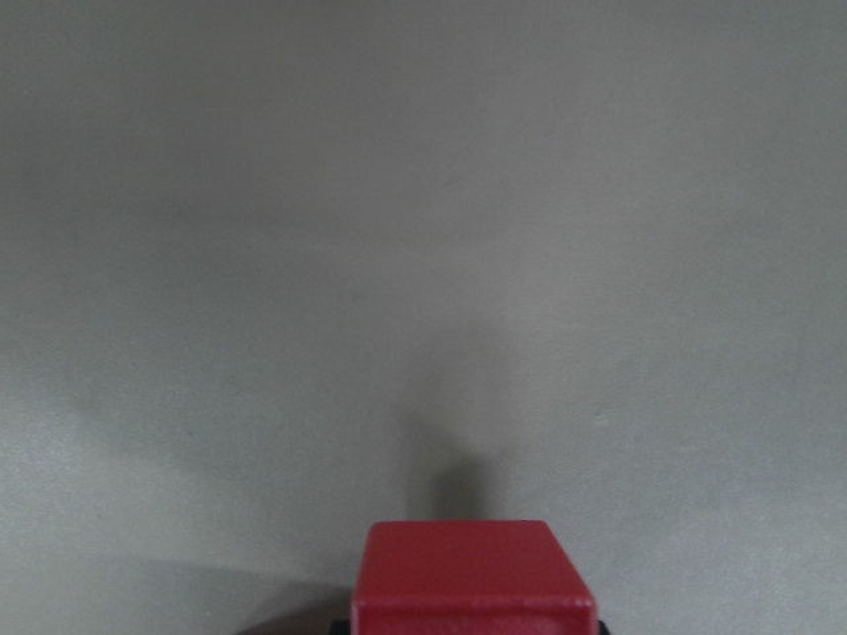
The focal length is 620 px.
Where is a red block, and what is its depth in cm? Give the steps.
Pixel: (433, 576)
Endpoints: (359, 578), (580, 578)
Span in pixels = 580 - 359 = 221 px
True span: about 5.0 cm
Depth = focal length * true span / span in pixels = 620 * 5.0 / 221 = 14.0 cm
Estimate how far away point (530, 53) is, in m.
0.185
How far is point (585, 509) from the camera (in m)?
0.193
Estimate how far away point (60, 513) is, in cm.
19.7
